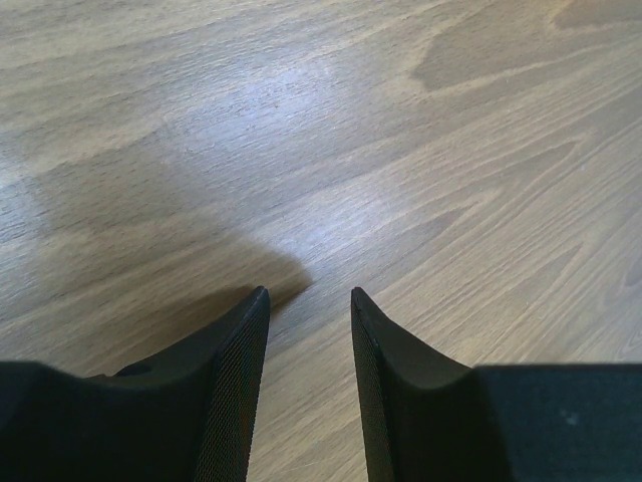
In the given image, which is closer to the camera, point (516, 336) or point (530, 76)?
point (530, 76)

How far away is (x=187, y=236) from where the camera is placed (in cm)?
13.4

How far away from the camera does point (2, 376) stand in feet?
0.110

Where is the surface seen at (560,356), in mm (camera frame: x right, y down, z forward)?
(175, 82, 287)

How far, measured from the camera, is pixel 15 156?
10.7 centimetres

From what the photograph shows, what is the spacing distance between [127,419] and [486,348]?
8.96 inches

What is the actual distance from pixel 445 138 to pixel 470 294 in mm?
88

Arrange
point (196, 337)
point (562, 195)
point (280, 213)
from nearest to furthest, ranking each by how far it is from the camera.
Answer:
1. point (196, 337)
2. point (280, 213)
3. point (562, 195)

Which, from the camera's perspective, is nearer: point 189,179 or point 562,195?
point 189,179

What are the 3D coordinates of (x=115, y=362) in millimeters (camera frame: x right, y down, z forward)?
(-69, 39, 130)

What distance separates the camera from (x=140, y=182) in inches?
4.87

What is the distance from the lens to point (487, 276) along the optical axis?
0.734ft

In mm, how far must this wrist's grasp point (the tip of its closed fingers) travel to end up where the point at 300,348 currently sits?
31

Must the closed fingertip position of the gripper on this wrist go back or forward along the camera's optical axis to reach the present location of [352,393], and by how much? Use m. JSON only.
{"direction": "forward", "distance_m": 0.038}

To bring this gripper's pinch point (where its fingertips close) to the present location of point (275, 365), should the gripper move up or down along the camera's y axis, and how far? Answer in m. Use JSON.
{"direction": "down", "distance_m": 0.030}

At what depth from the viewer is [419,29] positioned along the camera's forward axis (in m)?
0.168

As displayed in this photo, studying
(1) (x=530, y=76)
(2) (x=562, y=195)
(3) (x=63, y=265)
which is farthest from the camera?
(2) (x=562, y=195)

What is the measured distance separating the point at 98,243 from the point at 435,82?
0.500ft

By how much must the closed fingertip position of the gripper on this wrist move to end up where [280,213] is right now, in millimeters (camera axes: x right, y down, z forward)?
(-10, -31, 2)

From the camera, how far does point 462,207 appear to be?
0.202 m

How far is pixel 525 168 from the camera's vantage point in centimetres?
22.3

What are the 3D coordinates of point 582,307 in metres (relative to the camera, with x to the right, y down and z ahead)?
(0.193, 0.046, 0.290)

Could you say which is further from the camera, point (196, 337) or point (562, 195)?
point (562, 195)

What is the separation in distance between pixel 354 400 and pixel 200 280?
0.323 feet

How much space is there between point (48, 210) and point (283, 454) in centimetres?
13.4

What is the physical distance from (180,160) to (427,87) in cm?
11.4

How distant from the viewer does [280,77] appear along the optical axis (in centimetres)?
14.0
